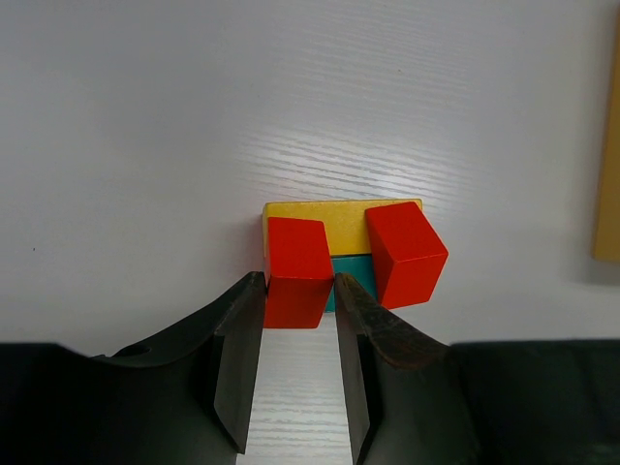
How long is a straight line from the fingertips to the yellow bar seen at <343, 218>?
=> Close to 40 millimetres.
Project the fingertip-to-teal block seen at <358, 265> vector onto the approach axis: how long is it?
=> Approx. 17 millimetres.
How far is it, along the gripper's heading, from the fingertips to the red block seen at <410, 254>?
=> Roughly 12 millimetres.
The teal block seen at <358, 265>, relative to the gripper: left side or right side?
=> The teal block seen at <358, 265>? right.
What's the left-right separation from the fingertips to the red block seen at <410, 254>?
=> Close to 46 millimetres right.
